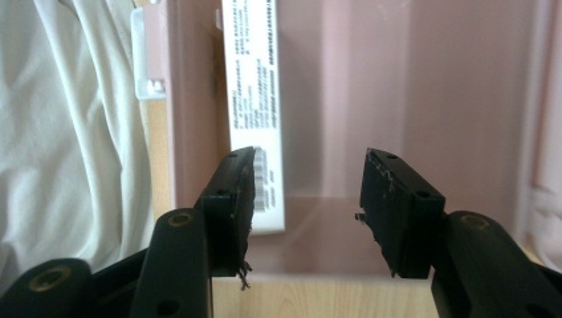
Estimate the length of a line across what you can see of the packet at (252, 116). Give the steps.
Actual size ≈ 2.8 cm
Edge pixels: (228, 117), (279, 115)
Apparent size = sqrt((279 - 228)^2 + (117 - 115)^2) = 51 px
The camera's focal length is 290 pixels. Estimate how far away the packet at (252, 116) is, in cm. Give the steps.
Depth = focal length * actual size / apparent size = 290 * 2.8 / 51 = 15.9 cm
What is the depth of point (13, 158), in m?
0.216
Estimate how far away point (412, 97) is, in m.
0.242
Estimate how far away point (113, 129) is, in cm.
26.1
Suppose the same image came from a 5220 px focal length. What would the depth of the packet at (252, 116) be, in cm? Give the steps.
Depth = focal length * actual size / apparent size = 5220 * 2.8 / 51 = 286.6 cm
